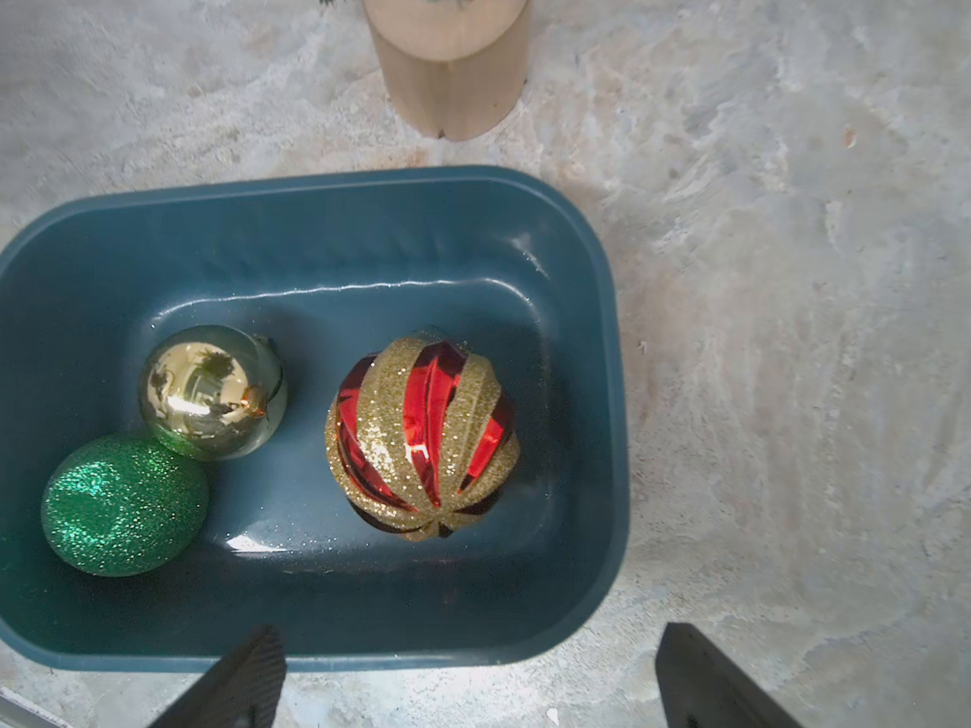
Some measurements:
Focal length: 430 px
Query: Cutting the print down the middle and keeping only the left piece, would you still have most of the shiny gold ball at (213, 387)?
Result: Yes.
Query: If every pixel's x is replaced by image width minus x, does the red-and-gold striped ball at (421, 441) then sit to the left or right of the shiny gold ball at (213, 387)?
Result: Left.
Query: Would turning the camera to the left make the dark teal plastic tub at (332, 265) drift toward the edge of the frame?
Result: No.
